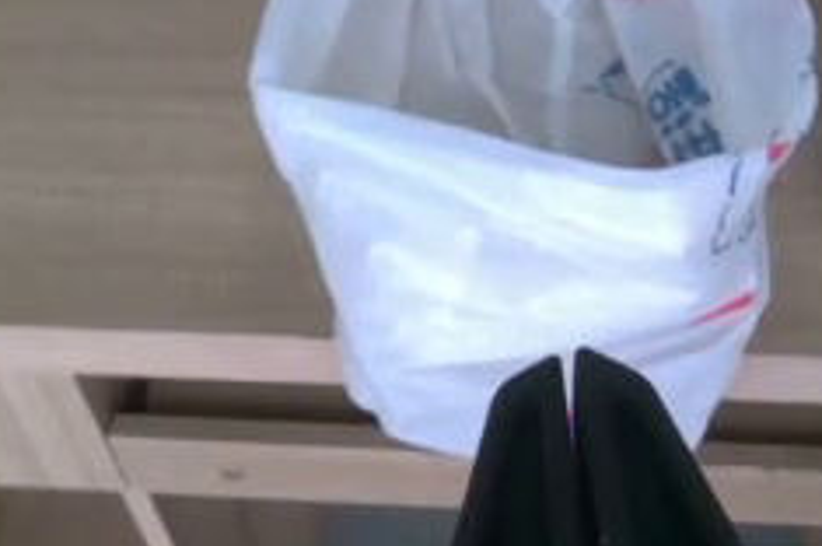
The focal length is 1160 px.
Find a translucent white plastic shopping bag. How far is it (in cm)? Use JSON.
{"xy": [536, 92], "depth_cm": 53.5}
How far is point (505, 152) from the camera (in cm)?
35.4
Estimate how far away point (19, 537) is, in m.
1.093
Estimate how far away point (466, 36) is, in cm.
54.4
